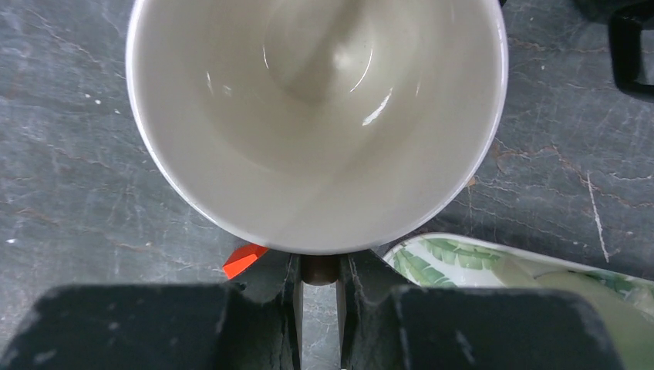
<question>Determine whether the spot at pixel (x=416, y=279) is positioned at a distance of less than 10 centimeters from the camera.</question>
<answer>no</answer>
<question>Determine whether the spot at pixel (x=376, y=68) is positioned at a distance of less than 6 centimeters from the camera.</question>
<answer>no</answer>
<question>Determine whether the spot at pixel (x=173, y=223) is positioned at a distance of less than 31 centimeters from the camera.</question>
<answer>yes</answer>
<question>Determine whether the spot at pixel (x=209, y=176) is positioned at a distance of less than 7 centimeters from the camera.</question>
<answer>no</answer>
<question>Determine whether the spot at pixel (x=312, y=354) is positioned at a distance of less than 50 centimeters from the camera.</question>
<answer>yes</answer>
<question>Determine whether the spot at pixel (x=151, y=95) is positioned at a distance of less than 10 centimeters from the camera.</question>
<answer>yes</answer>
